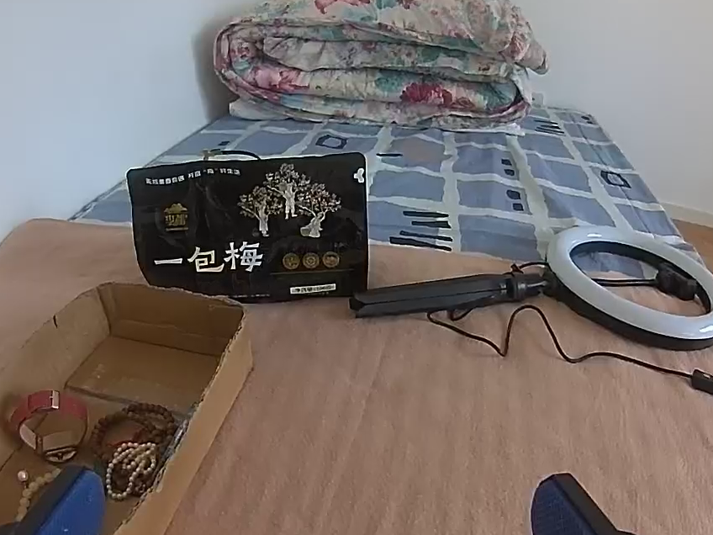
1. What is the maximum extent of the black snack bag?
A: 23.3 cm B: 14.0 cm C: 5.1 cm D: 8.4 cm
A
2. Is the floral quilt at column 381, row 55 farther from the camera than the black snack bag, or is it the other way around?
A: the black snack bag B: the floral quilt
B
